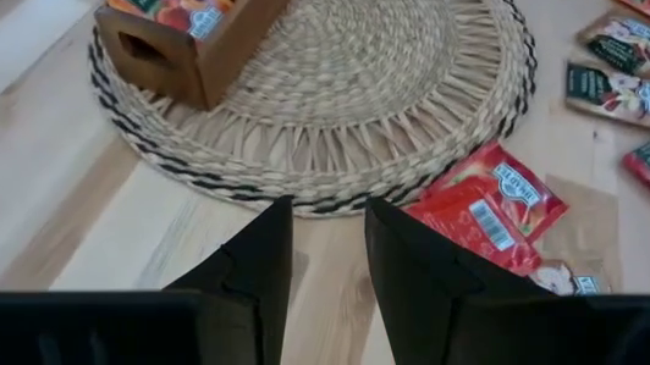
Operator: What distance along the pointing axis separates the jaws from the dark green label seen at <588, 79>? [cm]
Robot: 22.1 centimeters
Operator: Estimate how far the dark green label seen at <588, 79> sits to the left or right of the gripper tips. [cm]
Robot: 22.6 centimeters to the right
